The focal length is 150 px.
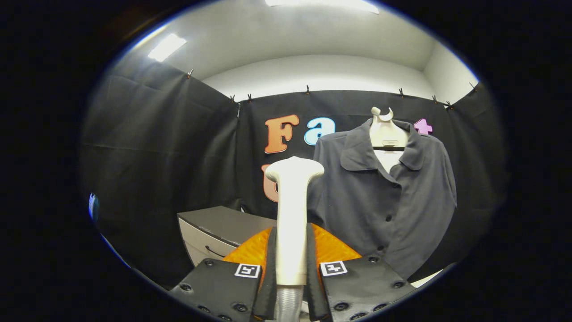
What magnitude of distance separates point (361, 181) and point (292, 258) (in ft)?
0.972

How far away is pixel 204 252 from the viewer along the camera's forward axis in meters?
0.432

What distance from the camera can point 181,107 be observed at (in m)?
0.699

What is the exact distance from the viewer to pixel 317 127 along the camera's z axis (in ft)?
3.512

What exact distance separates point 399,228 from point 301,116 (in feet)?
3.634

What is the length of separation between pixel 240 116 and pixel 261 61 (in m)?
1.542

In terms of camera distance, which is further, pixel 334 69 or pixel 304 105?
pixel 334 69

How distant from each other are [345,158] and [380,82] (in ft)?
5.126

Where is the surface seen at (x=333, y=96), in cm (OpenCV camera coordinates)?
(38.2, -70.0, 110.0)

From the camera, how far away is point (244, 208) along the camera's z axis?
1186 millimetres

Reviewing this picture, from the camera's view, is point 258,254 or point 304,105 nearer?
point 258,254

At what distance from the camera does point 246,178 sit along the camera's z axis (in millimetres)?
1191

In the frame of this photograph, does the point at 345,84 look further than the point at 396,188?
Yes

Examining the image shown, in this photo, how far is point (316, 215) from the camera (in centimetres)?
30.2

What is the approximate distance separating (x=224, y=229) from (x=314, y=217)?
375mm

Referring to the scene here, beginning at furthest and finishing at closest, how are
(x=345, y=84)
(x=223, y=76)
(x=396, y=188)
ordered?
1. (x=223, y=76)
2. (x=345, y=84)
3. (x=396, y=188)

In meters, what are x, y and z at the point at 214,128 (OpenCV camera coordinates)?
(-0.597, -0.354, 1.022)

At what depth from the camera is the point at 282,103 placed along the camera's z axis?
1.219m

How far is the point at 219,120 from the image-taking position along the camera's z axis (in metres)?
1.063

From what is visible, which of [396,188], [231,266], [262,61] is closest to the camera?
[231,266]

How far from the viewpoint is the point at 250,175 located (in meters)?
1.185

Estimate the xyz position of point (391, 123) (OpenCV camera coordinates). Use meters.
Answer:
(0.316, -0.153, 0.354)

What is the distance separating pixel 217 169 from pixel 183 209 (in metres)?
0.451
